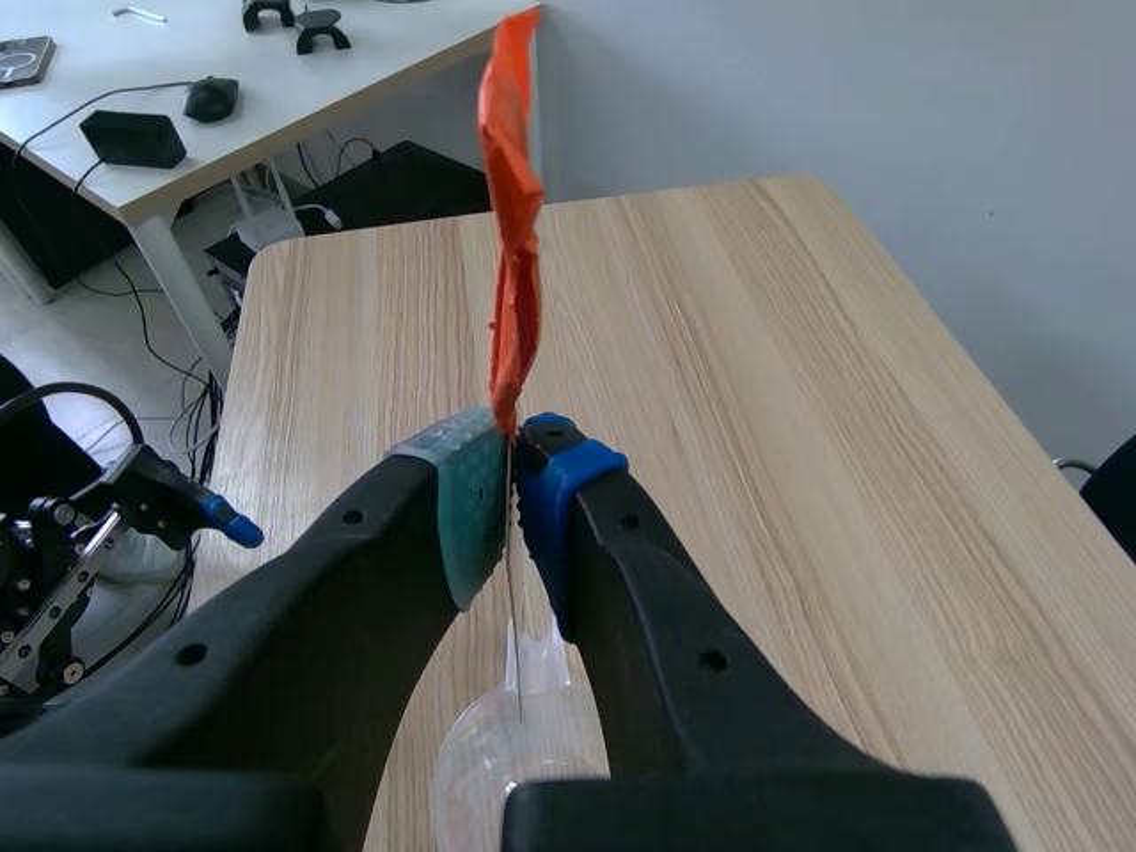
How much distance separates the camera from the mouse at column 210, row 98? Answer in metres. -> 0.892 m
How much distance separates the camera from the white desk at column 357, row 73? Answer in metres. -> 0.993 m
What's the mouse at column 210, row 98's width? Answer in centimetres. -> 6.2 cm
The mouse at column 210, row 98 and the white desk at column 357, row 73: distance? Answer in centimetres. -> 20.6 cm
